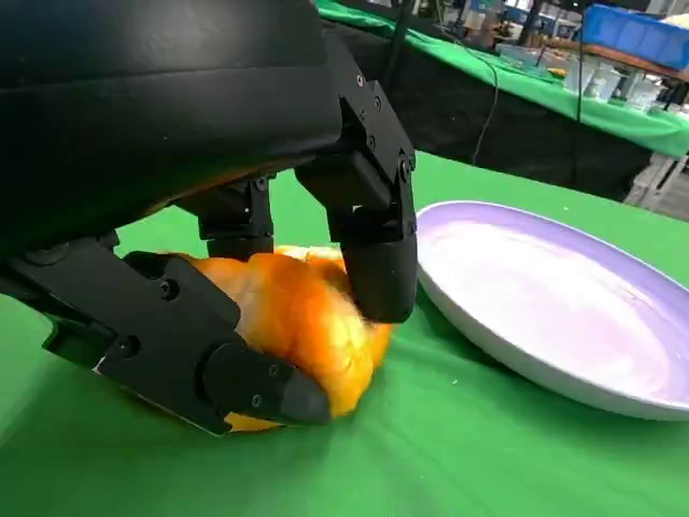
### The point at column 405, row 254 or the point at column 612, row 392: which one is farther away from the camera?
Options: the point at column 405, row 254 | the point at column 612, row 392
the point at column 612, row 392

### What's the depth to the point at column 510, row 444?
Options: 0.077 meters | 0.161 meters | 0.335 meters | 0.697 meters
0.161 meters

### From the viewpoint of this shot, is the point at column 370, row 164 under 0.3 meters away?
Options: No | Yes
Yes

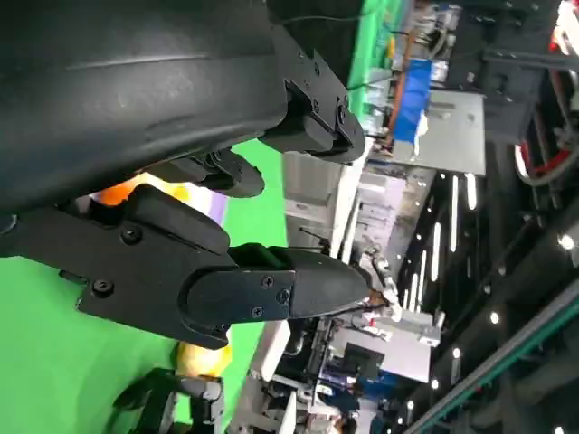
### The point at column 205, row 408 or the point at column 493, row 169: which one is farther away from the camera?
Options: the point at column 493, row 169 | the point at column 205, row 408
the point at column 493, row 169

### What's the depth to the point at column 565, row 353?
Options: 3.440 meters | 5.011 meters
3.440 meters

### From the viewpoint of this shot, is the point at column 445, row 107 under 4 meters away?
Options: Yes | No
Yes

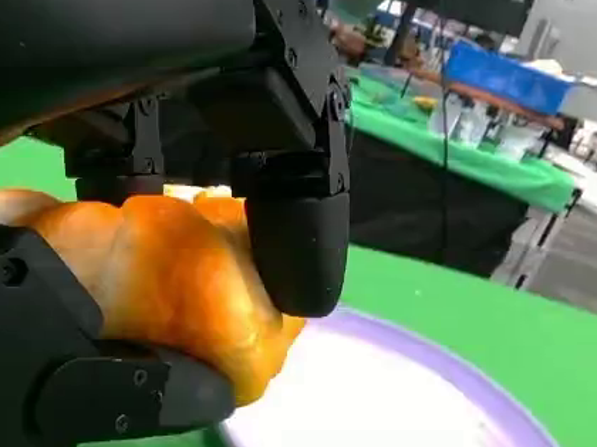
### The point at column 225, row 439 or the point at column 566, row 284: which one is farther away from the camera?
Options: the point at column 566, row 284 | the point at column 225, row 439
the point at column 566, row 284

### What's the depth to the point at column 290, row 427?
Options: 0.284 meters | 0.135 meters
0.284 meters

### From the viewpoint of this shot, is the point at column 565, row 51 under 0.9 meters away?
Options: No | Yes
No

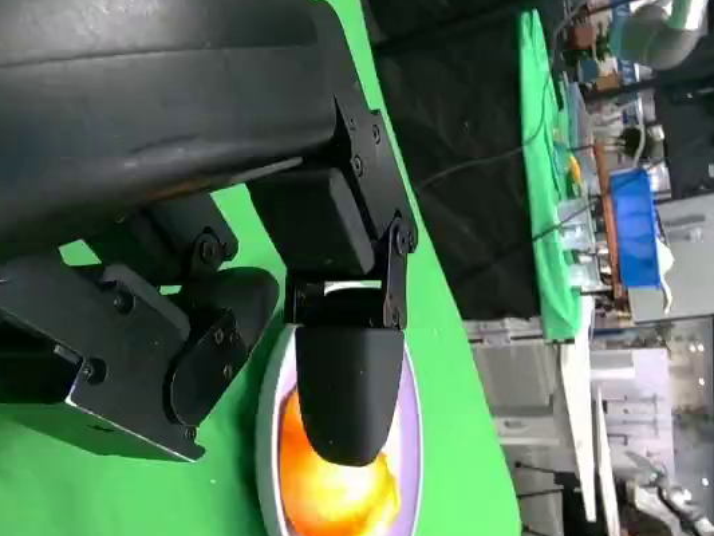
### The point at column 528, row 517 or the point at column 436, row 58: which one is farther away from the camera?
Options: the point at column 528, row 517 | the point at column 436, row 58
the point at column 528, row 517

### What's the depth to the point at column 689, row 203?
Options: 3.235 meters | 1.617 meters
1.617 meters

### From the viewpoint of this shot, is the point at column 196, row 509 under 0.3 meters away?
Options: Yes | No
Yes

